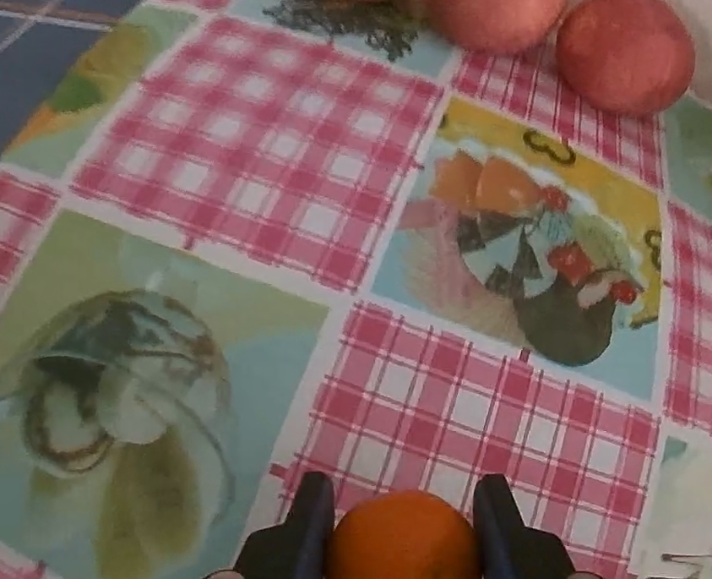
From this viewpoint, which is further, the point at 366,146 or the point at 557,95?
the point at 557,95

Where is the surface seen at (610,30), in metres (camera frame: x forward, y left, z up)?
(0.220, -0.126, 0.138)

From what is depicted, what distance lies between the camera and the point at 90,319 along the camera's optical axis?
163mm

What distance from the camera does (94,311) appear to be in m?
0.17

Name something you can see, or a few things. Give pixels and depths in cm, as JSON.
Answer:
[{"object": "orange mandarin", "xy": [404, 570], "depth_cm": 8.6}]

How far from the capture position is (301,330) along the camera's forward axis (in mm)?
171

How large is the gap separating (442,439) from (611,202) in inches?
5.55

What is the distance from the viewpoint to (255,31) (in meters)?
0.24

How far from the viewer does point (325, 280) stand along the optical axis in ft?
0.59

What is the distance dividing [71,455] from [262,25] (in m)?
0.22

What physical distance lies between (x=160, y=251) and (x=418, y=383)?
10.2cm

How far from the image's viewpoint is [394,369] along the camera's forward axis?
0.17 m

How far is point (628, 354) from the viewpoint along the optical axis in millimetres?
182

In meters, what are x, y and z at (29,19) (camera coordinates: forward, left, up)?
(0.240, 0.200, 0.170)

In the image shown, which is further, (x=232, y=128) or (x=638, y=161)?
(x=638, y=161)

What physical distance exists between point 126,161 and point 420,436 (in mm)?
155

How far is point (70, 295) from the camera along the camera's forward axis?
0.544 feet

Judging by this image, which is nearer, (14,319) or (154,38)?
(14,319)
